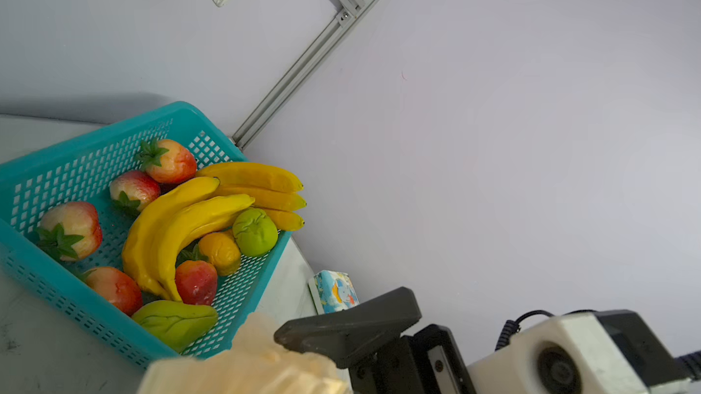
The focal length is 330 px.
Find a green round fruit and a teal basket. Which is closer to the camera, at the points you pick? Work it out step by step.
Green round fruit: pixel (253, 227), depth ≈ 49.8 cm
Teal basket: pixel (67, 172), depth ≈ 35.5 cm
Depths: 35.5 < 49.8
Answer: teal basket
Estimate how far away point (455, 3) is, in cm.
60.9
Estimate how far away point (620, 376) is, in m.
0.108
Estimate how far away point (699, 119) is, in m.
0.508
